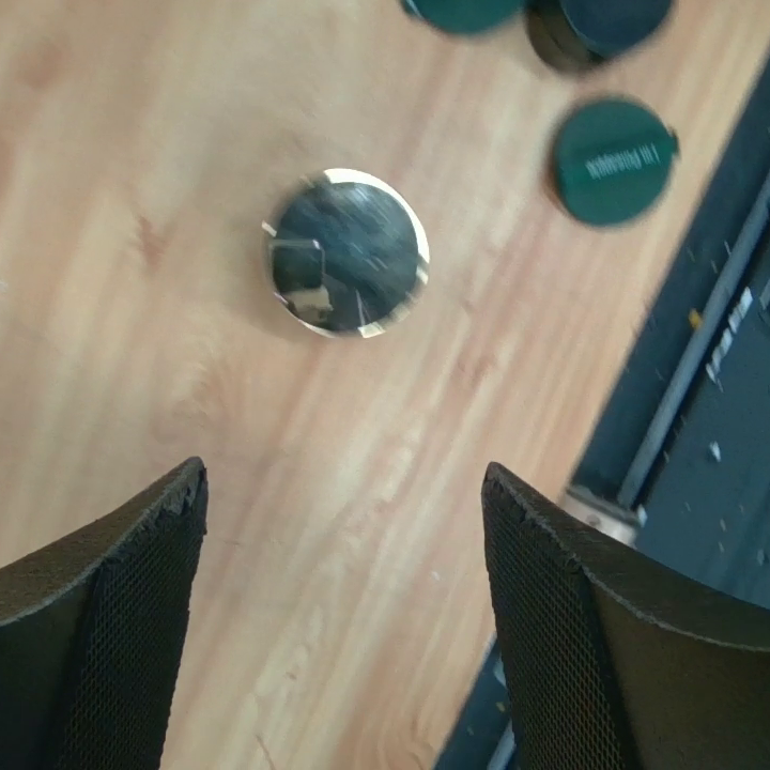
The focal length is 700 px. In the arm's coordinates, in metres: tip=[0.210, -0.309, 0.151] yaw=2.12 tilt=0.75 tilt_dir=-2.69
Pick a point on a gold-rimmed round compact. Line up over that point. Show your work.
Gold-rimmed round compact: at (349, 263)
Spot straight below the gripper: (315, 394)
Offset right in the image ~ 0.009 m
Offset up in the image ~ 0.051 m
Image right, in the arm's axes = (cos(yaw), sin(yaw)) = (cos(2.12), sin(2.12)) = (-0.522, 0.853)
Image up, in the arm's axes = (-sin(yaw), cos(yaw)) = (-0.853, -0.522)
Move = offset right * image right + offset up * image up = 0.009 * (-0.522, 0.853) + 0.051 * (-0.853, -0.522) = (-0.048, -0.019) m
New position = tip + move = (0.210, -0.309) + (-0.048, -0.019) = (0.162, -0.328) m
Length of the move = sqrt((-0.048)**2 + (-0.019)**2) = 0.052 m
Lined up before the move (within 0.02 m)? 0.052 >= 0.02, so no
